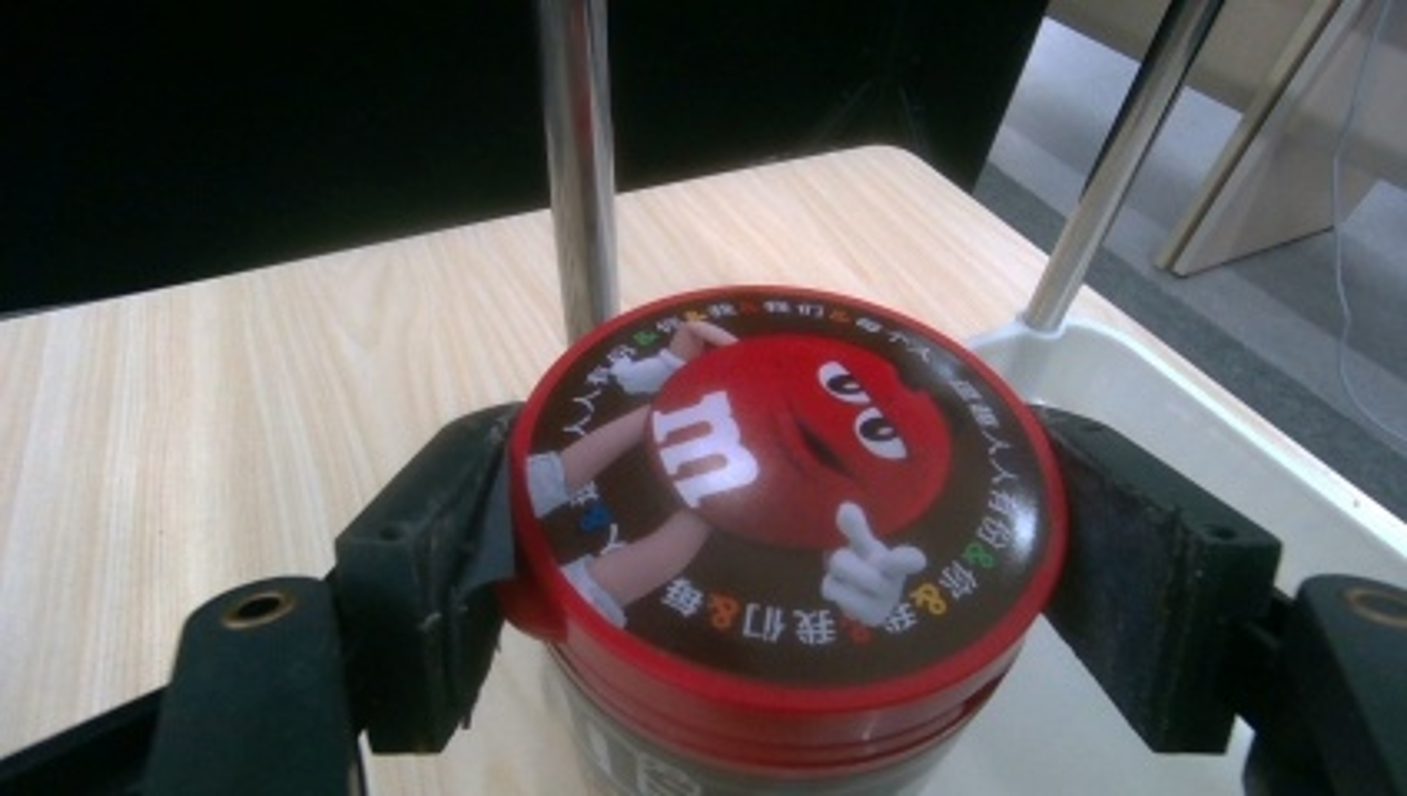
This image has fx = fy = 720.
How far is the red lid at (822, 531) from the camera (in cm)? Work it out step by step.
Physical span ~ 5.9 cm
Edge pixels: (515, 518), (1062, 542)
Span in the image = sqrt((1062 - 515)**2 + (542 - 518)**2) = 548 px
Distance = focal length * physical span / span in the image = 720 * 5.9 / 548 = 7.8 cm
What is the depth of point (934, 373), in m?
0.09
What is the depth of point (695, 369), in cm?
9.1
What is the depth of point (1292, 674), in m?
0.06
